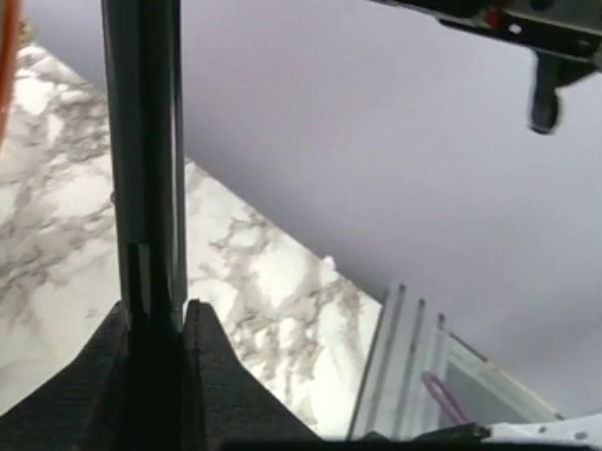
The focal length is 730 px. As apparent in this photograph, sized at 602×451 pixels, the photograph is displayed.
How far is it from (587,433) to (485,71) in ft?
1.100

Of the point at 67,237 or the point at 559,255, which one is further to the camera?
the point at 559,255

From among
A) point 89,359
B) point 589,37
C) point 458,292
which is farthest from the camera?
point 458,292

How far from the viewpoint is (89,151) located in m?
0.700

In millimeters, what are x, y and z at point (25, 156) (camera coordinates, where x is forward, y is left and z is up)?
(646, 255, 64)

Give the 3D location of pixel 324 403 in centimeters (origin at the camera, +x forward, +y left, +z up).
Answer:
(69.3, -2.0, -16.7)

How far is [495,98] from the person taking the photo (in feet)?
2.322

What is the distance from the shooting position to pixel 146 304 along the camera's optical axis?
109mm

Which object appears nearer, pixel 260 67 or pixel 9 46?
pixel 9 46

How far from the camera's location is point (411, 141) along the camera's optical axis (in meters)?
0.752

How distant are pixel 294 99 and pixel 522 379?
0.435 m

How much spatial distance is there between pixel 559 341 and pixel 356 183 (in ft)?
0.960

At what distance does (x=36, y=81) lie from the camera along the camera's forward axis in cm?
71.2

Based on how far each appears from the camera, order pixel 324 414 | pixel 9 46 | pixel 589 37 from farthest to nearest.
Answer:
pixel 324 414 > pixel 9 46 > pixel 589 37

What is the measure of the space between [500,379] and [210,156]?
42.6cm

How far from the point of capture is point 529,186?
2.473 ft

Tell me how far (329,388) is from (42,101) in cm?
39.9

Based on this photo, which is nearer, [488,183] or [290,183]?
[488,183]

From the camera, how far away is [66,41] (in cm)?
77.3

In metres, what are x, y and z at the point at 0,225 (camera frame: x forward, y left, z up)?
(0.584, 0.253, 0.000)

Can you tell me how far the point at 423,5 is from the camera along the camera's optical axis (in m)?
0.224

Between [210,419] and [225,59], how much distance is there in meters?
0.692

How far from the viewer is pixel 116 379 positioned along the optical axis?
0.321 feet
